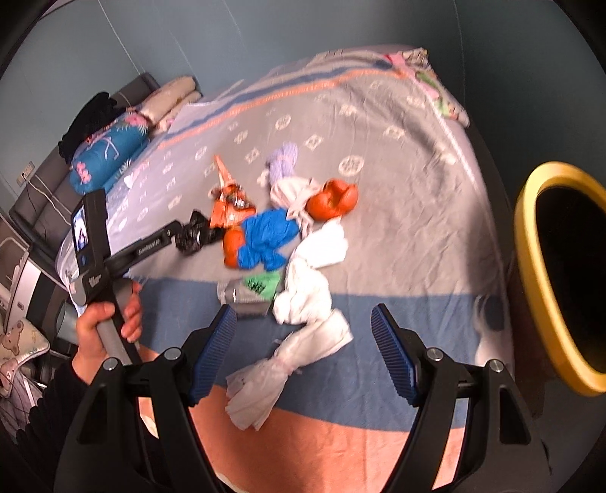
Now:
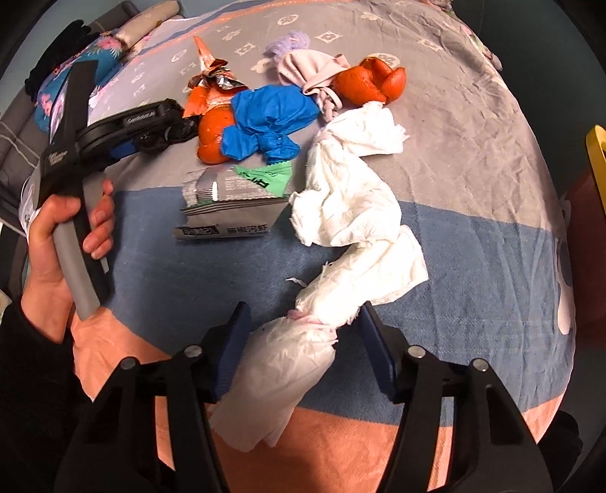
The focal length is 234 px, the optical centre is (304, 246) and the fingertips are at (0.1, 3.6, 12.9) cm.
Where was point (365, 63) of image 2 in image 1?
[327, 186]
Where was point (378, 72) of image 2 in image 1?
[336, 191]
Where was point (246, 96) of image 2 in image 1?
[251, 222]
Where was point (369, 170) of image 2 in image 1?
[320, 276]
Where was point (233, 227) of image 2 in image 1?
[245, 314]
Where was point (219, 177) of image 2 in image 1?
[236, 287]
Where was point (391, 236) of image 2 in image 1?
[323, 317]
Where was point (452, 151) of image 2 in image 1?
[388, 246]
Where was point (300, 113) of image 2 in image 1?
[284, 235]
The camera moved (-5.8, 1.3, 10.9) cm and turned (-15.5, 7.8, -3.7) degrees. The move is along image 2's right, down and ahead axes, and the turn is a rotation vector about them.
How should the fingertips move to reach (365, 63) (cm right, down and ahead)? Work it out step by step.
Match in image 1: (327, 186)
Lens distortion: too large to triangulate
Depth by eye ≈ 16.1 cm
Right of the camera ≈ 5.6 cm
Down from the camera ≈ -16.8 cm
From the fingertips = (right, down, depth) - fingertips = (5.6, -16.8, 16.1) - (0.1, 3.6, 12.9) = (5.5, -20.4, 3.2) cm
Between the fingers? no
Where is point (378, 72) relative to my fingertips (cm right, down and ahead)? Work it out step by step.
Match in image 1: (336, 191)
Lens distortion: too large to triangulate
Depth by eye ≈ 15.9 cm
Right of the camera ≈ 6.7 cm
Down from the camera ≈ -15.7 cm
From the fingertips = (right, down, depth) - fingertips = (6.7, -15.7, 15.9) - (0.1, 3.6, 12.9) = (6.6, -19.3, 3.0) cm
Between the fingers? no
